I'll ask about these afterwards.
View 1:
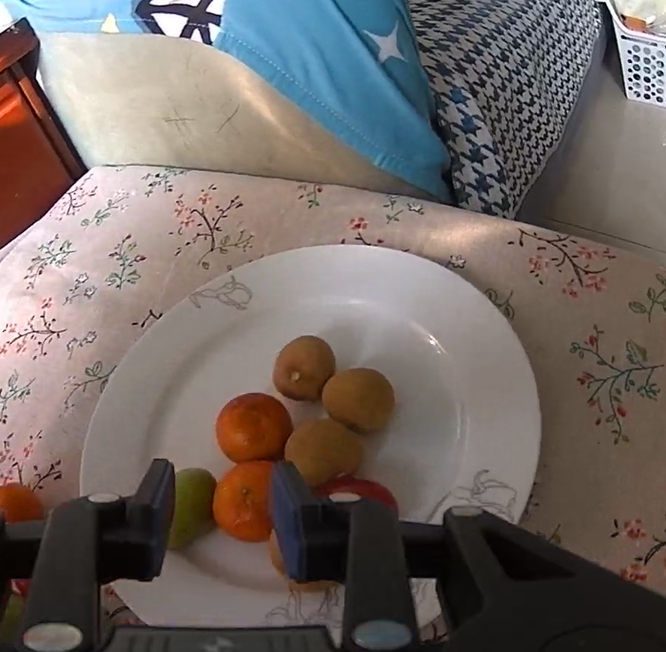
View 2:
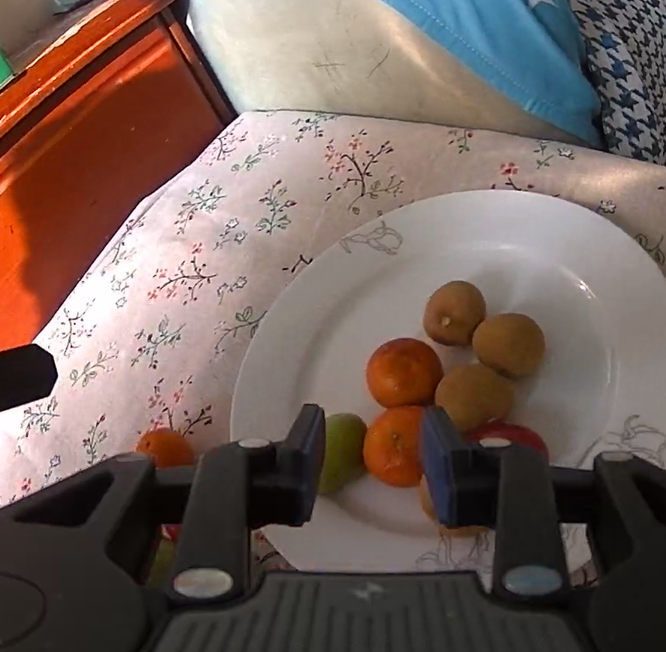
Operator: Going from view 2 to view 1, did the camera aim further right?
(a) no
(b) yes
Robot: (b)
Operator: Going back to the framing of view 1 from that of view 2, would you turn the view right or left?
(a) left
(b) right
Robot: (b)
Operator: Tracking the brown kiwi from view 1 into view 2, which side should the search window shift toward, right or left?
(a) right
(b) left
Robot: (a)
